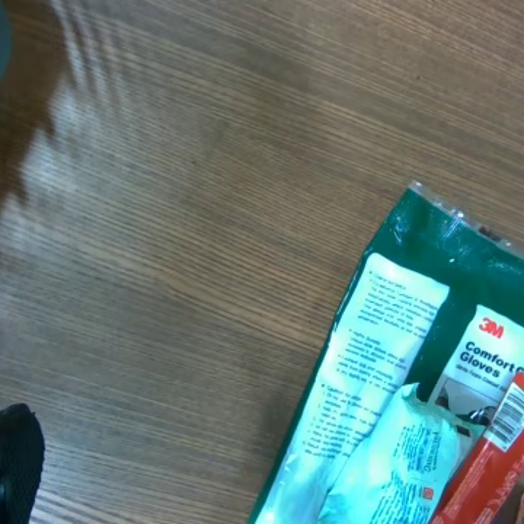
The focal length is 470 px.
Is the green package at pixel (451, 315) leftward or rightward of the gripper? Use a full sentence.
To reach the green package at pixel (451, 315), the hand has to go right.
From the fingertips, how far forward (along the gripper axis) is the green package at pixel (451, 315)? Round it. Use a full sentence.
Measured along the approach axis, the fingertips are short of the green package at pixel (451, 315) by 0.16 m.
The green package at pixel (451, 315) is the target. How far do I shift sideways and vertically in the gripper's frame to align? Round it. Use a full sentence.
In gripper coordinates, pointing the fingers straight at the green package at pixel (451, 315) calls for a shift of 0.08 m right and 0.07 m down.
